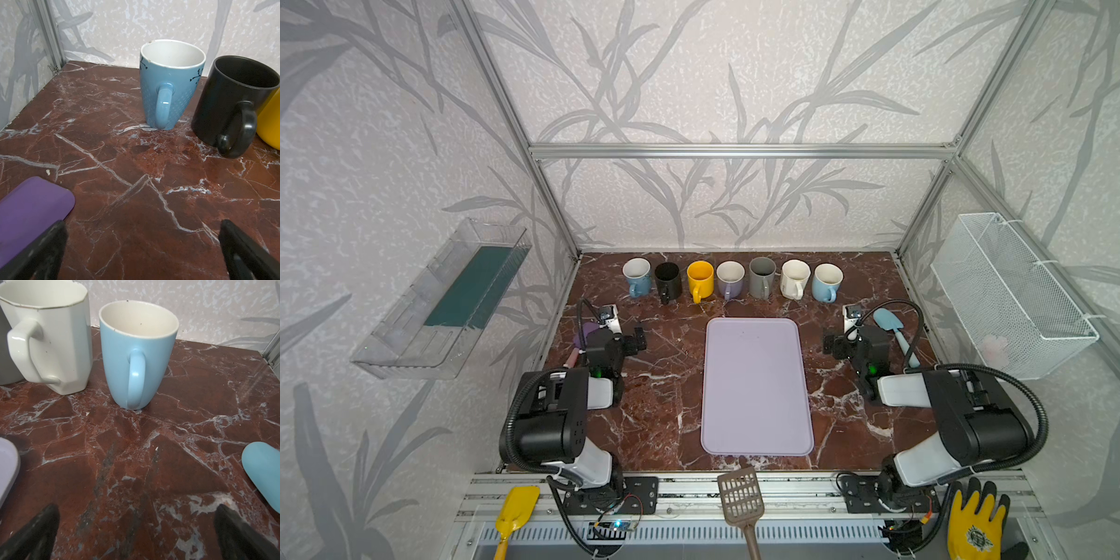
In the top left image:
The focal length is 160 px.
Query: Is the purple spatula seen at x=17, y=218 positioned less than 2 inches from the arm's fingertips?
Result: nope
